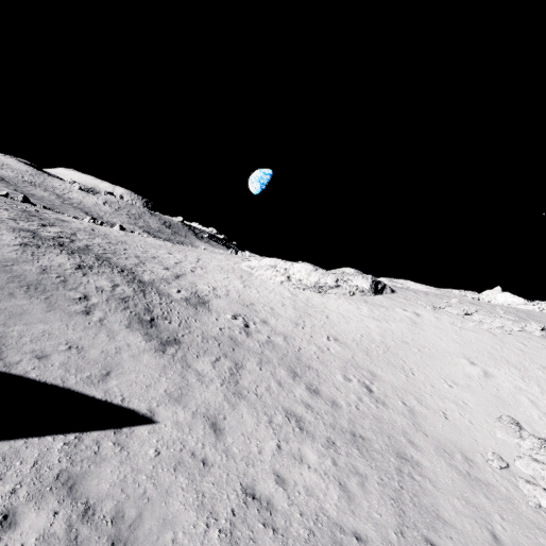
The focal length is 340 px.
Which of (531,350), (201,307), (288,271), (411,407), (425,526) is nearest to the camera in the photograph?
(425,526)

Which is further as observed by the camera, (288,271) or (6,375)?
(288,271)

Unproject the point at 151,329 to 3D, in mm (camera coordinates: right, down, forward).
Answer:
(-5418, 2571, 15512)

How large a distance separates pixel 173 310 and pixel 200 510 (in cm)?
1212

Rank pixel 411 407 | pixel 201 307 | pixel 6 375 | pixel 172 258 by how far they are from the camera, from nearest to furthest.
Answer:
1. pixel 6 375
2. pixel 411 407
3. pixel 201 307
4. pixel 172 258

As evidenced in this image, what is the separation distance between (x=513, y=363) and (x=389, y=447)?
13792 mm

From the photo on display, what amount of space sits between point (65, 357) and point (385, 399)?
12.6 meters

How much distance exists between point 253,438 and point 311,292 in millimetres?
21248

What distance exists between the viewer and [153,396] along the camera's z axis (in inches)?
431

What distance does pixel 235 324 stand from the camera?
63.8 feet

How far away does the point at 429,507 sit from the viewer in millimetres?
9532

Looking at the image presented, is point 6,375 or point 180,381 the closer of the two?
point 6,375

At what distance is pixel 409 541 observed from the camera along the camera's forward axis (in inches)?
325

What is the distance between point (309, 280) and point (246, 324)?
39.7 feet

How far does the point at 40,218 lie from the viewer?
35.5 meters

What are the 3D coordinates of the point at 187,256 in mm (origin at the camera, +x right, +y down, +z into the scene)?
(-9520, -1788, 38667)

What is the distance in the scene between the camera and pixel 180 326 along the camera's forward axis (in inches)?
664

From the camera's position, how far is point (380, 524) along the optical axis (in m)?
8.56

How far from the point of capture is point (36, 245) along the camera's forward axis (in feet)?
71.0

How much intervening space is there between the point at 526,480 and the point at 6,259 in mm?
23837

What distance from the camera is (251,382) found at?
13.7 m

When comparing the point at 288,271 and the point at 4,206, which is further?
the point at 4,206

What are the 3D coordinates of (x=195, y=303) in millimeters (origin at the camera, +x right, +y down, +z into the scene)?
(-4687, 1892, 21125)
